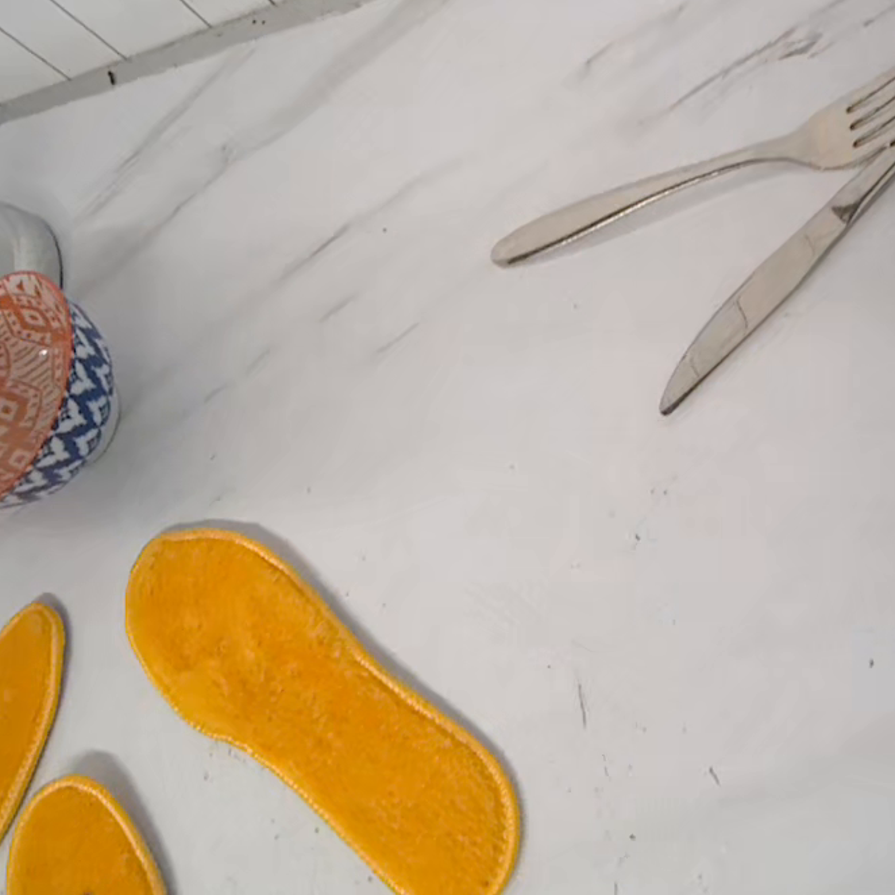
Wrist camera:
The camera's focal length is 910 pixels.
Query: In a left-right mirrored copy of this photo, which side shows the orange insole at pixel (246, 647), left or right?
Result: right
Query: Of two statements, 'the orange insole is left of the centre' and 'the orange insole is right of the centre', which is false, the second or the first?
Result: the second
